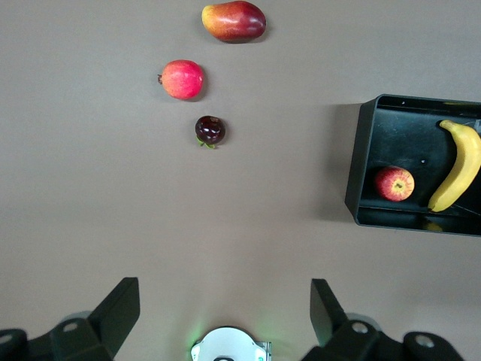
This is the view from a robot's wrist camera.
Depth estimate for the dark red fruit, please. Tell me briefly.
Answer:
Around 57.5 cm.
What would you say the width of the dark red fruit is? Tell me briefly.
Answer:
Around 5.8 cm, I'd say.
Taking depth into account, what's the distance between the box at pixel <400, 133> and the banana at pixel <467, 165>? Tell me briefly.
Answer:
approx 14.0 cm
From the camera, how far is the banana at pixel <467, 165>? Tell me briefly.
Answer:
Somewhere near 57.6 cm.
